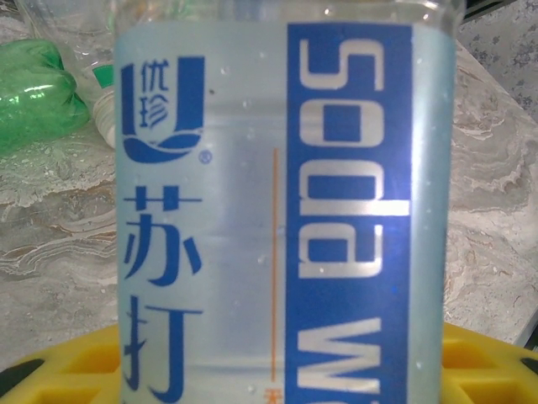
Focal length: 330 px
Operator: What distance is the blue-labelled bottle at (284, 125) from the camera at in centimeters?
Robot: 5.2
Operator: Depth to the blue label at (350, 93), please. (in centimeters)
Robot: 5.1
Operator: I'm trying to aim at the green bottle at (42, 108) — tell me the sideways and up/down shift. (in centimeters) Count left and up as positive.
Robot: (14.9, 3.6)
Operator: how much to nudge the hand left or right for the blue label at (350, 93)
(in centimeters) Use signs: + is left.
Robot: -1.1
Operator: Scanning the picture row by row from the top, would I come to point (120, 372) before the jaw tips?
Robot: no
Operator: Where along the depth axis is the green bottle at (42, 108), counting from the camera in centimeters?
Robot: 20.7
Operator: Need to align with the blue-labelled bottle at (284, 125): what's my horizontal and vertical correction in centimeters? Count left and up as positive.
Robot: (-0.1, 6.0)
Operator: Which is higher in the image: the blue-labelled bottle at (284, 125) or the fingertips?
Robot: the blue-labelled bottle at (284, 125)
